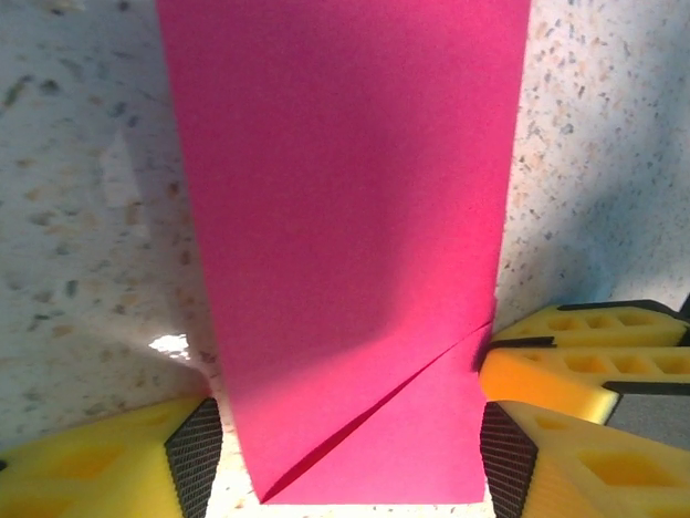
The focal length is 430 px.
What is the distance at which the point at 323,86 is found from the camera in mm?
86

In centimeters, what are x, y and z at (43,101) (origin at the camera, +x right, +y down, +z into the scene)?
(-4.4, -2.3, 6.2)

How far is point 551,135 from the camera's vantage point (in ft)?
0.444

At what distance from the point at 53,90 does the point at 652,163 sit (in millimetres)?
214

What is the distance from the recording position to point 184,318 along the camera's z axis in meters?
0.085

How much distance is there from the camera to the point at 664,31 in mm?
154

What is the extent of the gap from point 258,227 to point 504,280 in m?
0.094

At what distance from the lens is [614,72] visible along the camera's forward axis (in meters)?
0.145

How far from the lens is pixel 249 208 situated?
0.281 feet

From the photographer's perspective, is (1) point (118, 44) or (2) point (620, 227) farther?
(2) point (620, 227)

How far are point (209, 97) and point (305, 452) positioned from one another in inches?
3.61

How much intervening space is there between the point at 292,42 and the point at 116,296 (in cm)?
5.6

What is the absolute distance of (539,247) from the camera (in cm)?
15.2

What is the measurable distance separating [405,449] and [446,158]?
9.6 cm

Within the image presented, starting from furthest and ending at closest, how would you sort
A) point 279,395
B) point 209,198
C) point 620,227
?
point 620,227
point 279,395
point 209,198

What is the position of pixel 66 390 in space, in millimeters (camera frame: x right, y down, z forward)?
(-50, 24, 77)

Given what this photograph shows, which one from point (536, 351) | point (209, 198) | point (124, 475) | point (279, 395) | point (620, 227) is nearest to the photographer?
point (124, 475)

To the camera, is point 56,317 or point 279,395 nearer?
point 56,317

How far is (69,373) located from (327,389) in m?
0.060

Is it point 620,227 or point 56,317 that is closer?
point 56,317

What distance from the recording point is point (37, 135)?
63mm

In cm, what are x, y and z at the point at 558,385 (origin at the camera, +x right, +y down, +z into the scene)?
(6.1, 3.6, 12.1)

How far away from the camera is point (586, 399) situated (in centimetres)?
11.5
